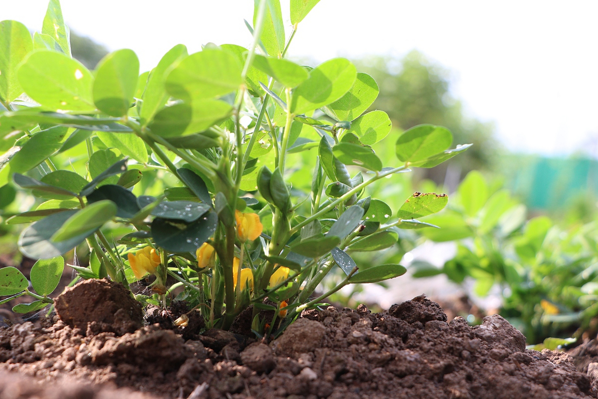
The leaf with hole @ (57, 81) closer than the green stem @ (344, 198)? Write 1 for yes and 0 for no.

1

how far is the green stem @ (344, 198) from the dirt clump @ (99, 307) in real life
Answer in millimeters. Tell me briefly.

Looks like 166 millimeters.

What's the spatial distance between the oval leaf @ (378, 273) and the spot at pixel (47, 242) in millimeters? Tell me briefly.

I get 201 millimeters.

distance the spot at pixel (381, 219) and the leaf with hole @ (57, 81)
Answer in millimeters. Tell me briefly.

Looks like 229 millimeters.

